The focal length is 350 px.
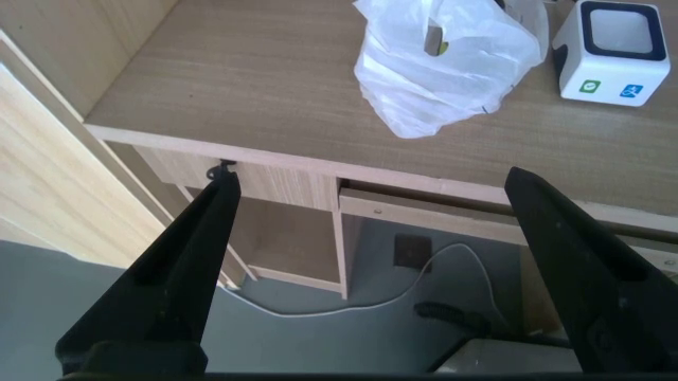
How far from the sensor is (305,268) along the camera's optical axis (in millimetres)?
951

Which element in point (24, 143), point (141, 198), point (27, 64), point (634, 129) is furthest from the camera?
point (141, 198)

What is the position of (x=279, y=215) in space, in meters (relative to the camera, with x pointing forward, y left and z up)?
(1.035, 0.177, -0.056)

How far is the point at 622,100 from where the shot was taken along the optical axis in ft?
1.370

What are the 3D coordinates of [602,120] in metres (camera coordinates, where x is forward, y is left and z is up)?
(0.413, -0.316, 0.092)

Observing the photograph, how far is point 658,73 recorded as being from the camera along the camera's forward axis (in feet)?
1.269

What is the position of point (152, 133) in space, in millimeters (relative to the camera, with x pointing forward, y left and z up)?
(418, 226, 76)

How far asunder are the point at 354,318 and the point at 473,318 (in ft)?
1.099

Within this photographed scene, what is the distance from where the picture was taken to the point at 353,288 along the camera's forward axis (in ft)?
3.398

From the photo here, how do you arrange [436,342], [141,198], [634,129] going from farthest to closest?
[436,342]
[141,198]
[634,129]

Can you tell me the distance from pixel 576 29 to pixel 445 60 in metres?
0.211

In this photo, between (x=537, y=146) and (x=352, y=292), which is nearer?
(x=537, y=146)

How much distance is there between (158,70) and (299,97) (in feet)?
0.667

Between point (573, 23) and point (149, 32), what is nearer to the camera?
point (573, 23)

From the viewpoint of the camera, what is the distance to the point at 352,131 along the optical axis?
1.359 feet

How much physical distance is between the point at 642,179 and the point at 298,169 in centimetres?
37.8

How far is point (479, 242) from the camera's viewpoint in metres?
1.104

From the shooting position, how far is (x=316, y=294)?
103.0 centimetres

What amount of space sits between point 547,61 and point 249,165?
1.391 feet

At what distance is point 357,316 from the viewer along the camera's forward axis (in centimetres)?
99.2

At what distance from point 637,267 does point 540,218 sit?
0.029 m

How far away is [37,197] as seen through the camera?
631 millimetres
